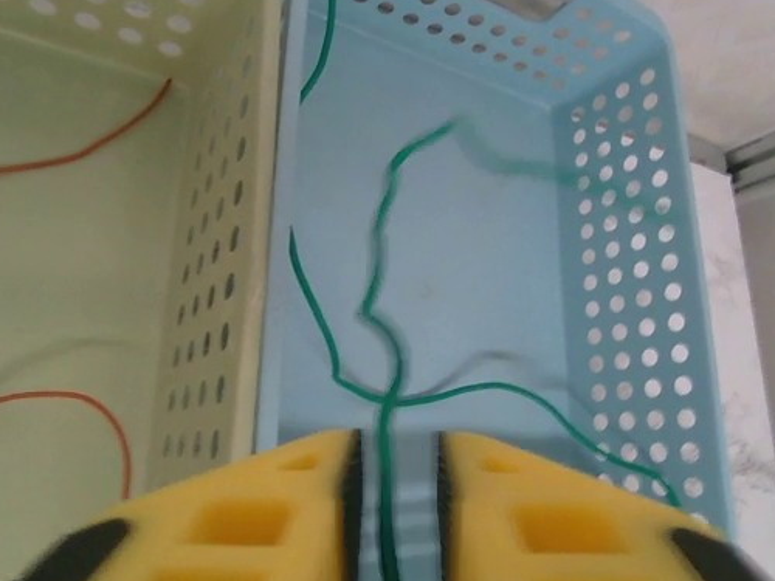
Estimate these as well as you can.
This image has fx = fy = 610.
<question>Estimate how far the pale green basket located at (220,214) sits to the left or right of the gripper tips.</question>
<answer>Roughly 6.0cm to the left for the pale green basket located at (220,214).</answer>
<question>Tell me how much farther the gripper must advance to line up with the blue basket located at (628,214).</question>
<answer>That'd be 22.5cm.</answer>
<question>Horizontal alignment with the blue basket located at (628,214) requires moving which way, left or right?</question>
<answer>Pretty sure it's right.</answer>
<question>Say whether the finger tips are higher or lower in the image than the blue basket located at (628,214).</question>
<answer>The finger tips are lower in the image.</answer>
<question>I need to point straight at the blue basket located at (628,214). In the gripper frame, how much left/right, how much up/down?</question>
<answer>The alignment correction needed for the blue basket located at (628,214) in the end effector's frame is 11.8cm to the right and 5.4cm down.</answer>
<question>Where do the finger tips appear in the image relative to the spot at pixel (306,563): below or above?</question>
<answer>In the image, the finger tips are above the spot at pixel (306,563).</answer>
